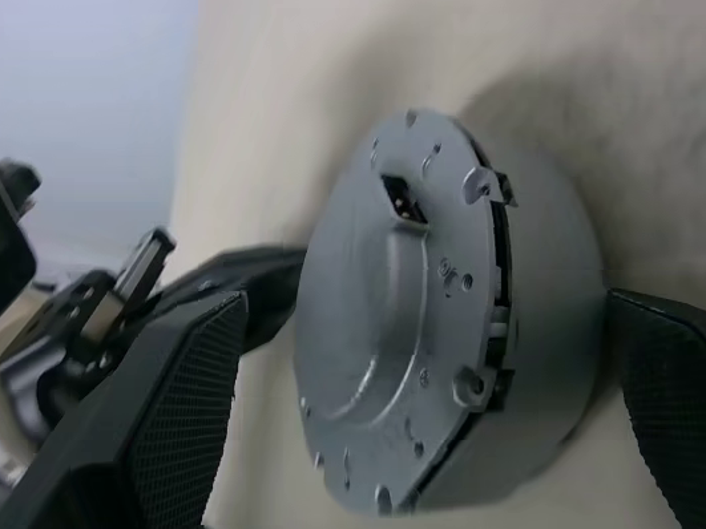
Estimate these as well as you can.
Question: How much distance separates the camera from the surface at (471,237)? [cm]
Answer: I'd estimate 8 cm.

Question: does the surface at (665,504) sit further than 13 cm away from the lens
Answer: No

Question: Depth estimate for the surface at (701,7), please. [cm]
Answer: The surface at (701,7) sits about 9 cm away.

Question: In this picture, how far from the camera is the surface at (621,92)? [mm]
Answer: 107 mm, roughly.

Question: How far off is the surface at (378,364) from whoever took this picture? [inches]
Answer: Depth: 4 in.

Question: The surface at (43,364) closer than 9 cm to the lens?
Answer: No

